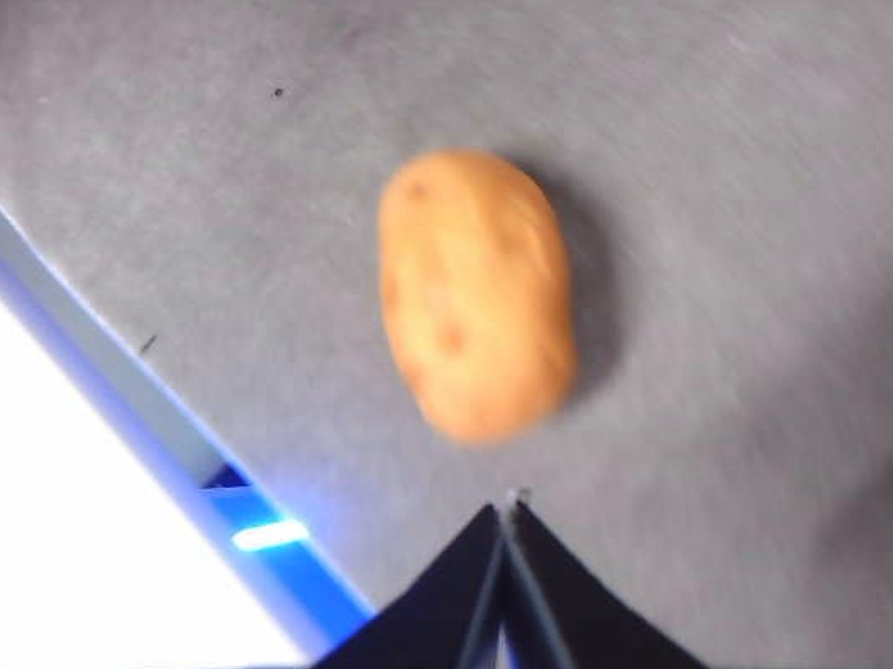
### Give me the fingertip distance to the lumpy orange-brown potato at pixel <475, 290>. I need it in m. Round it.
My estimate: 0.10m.

